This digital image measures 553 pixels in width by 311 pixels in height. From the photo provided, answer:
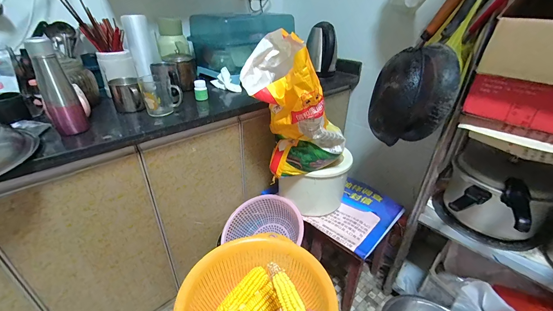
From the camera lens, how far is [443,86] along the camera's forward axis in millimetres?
636

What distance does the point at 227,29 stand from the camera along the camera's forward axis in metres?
0.98

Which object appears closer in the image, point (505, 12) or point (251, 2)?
point (505, 12)

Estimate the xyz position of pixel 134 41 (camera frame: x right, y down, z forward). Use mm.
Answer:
(-502, -403, 911)

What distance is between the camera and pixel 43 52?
1.845 feet

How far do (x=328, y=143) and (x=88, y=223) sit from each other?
733mm

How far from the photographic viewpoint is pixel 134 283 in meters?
0.89

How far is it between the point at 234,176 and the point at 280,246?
43.5 cm

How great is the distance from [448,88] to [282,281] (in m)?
0.59

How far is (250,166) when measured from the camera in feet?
3.43

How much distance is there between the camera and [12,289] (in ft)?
2.10

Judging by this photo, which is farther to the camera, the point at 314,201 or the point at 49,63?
the point at 314,201

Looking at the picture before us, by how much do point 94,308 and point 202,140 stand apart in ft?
2.08

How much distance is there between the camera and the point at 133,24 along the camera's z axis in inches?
35.05

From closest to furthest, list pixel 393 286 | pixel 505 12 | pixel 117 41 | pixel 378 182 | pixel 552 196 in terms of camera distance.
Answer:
pixel 505 12
pixel 552 196
pixel 117 41
pixel 393 286
pixel 378 182

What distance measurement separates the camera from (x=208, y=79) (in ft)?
3.79

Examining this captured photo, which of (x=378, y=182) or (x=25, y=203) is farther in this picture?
(x=378, y=182)

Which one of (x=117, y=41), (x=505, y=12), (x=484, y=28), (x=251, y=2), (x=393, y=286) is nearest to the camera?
(x=505, y=12)

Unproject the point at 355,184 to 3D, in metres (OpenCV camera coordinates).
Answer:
(0.369, 0.136, 1.199)

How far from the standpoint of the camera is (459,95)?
0.66m

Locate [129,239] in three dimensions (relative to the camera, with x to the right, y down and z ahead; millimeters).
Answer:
(-461, 263, 807)

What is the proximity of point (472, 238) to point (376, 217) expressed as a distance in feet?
0.99

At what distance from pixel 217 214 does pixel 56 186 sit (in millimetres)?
530
